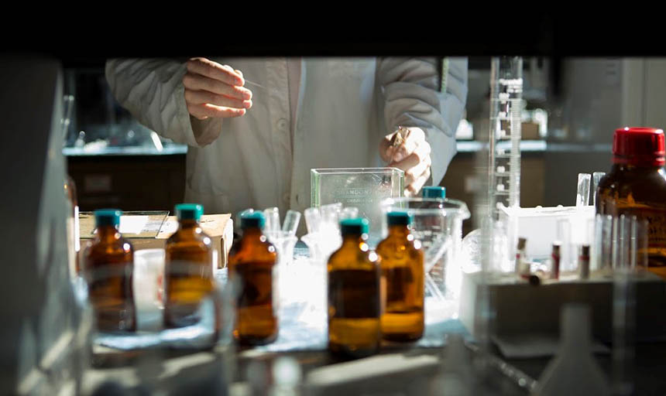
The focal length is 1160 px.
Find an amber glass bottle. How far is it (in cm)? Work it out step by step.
Position in the image: (354, 294)
Opposite edges: (354, 220), (354, 356)
Apparent span = 356 - 220 = 136 px
Physical span ≈ 14.1 cm
Depth = focal length * physical span / apparent span = 1160 * 14.1 / 136 = 120.3 cm
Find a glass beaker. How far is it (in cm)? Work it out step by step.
Position in the image: (436, 238)
Opposite edges: (420, 198), (458, 297)
Apparent span = sqrt((458 - 420)^2 + (297 - 198)^2) = 106 px
Physical span ≈ 12.4 cm
Depth = focal length * physical span / apparent span = 1160 * 12.4 / 106 = 135.7 cm
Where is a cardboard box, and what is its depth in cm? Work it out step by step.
Position in the image: (163, 230)
Opposite edges: (79, 225), (232, 234)
Apparent span = sqrt((232 - 79)^2 + (234 - 225)^2) = 153 px
Physical span ≈ 20.7 cm
Depth = focal length * physical span / apparent span = 1160 * 20.7 / 153 = 156.9 cm
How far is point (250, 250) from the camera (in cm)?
123.2
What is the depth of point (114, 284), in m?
1.175
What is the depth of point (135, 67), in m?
2.025
